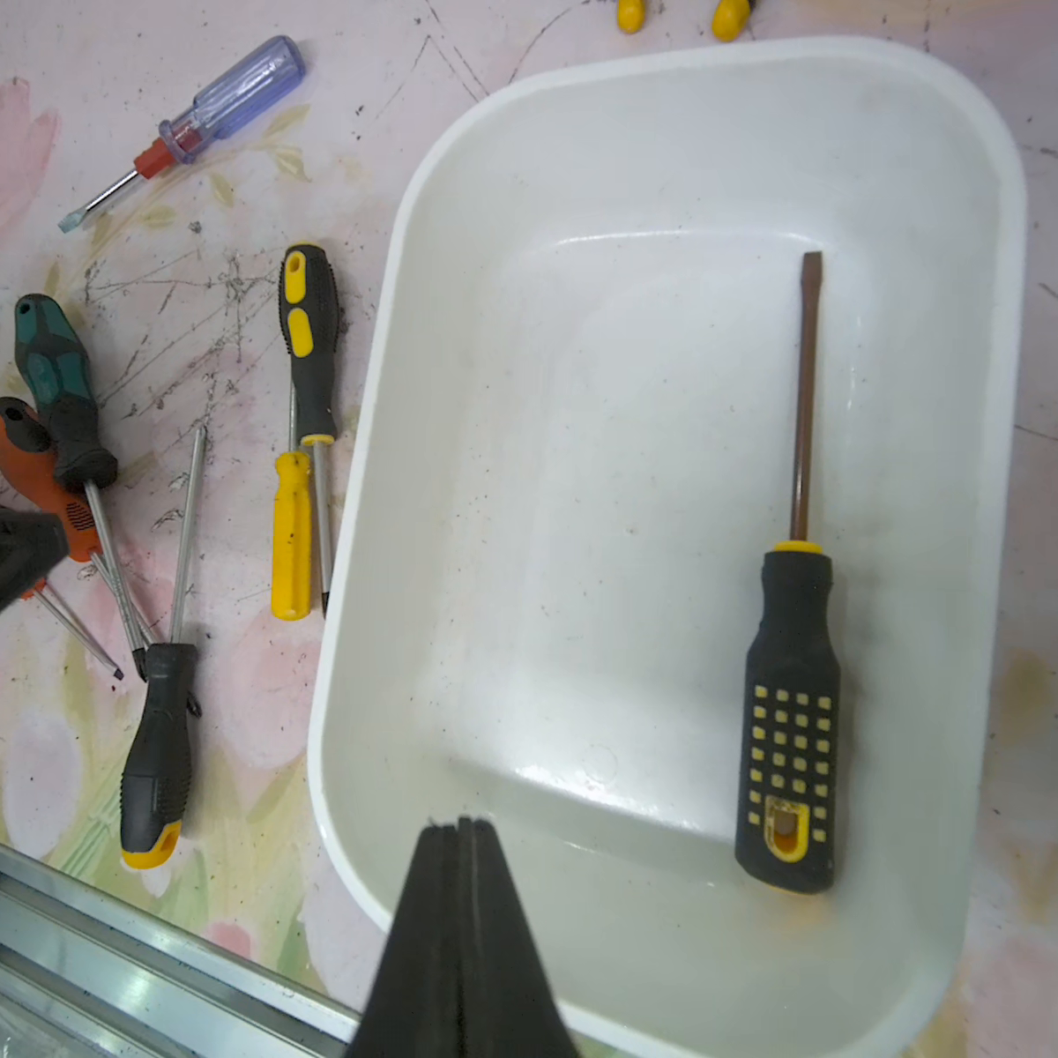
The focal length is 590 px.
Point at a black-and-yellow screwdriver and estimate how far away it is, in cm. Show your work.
Location: (785, 828)
Endpoints: (783, 888), (807, 253)
Size in pixels = √((807 − 783)² + (888 − 253)²) = 635 px
Actual size ≈ 19.2 cm
Distance = focal length × actual size / size in pixels = 590 × 19.2 / 635 = 17.8 cm
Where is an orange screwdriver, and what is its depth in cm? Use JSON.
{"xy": [73, 626], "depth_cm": 31.0}
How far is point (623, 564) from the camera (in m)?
0.219
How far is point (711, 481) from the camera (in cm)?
21.2
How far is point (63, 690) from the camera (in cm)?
31.3
